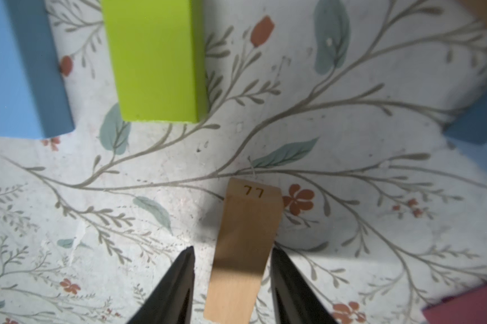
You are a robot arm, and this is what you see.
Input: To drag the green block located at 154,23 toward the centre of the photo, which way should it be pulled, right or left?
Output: right
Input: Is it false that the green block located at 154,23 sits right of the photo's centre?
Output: yes
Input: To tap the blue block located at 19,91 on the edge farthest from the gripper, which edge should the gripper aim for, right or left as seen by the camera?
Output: left
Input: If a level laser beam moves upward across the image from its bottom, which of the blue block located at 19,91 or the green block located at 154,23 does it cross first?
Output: the blue block
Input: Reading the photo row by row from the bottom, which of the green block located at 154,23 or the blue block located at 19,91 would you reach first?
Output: the blue block
